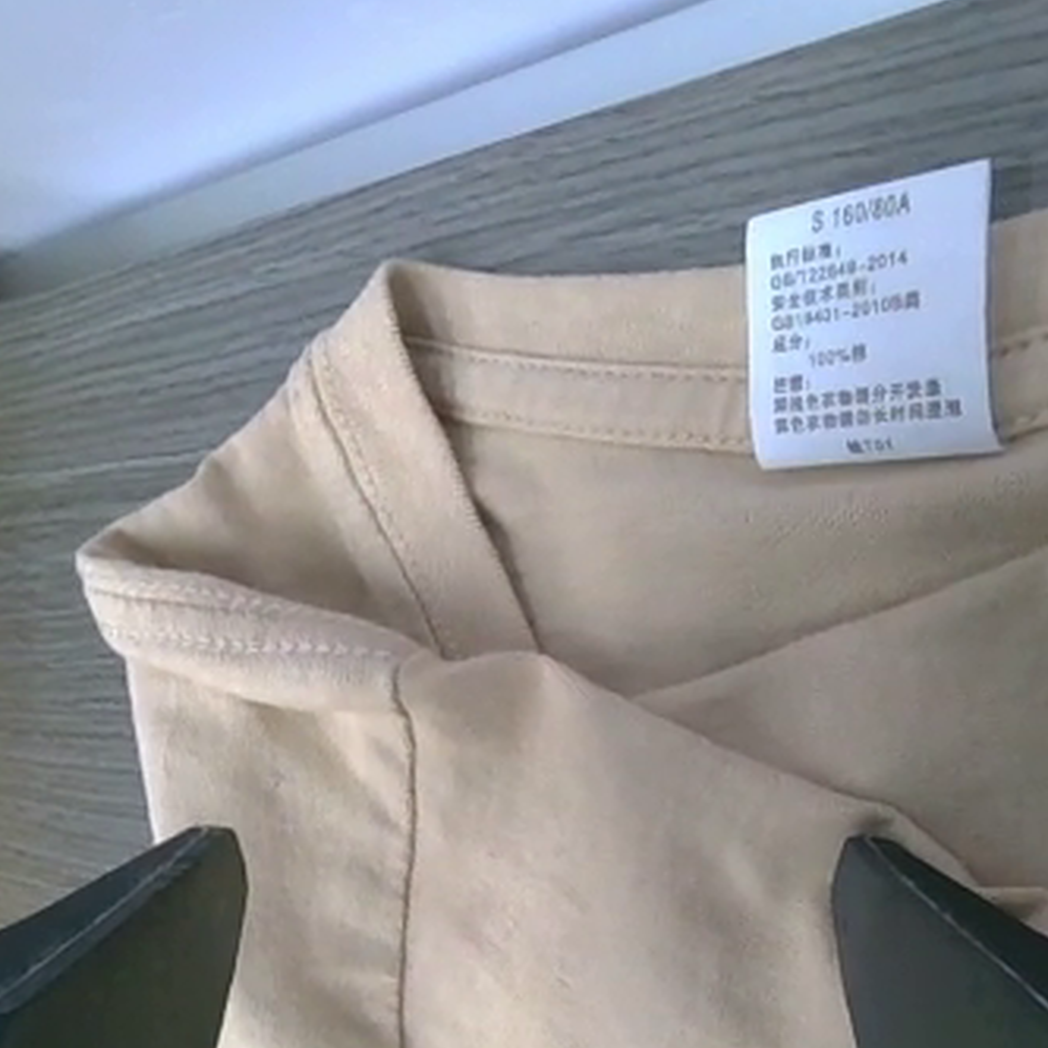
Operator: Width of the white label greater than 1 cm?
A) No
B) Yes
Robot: B
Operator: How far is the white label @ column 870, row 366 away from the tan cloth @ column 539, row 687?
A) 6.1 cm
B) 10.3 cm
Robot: A
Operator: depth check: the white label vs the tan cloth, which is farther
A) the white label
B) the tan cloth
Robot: B
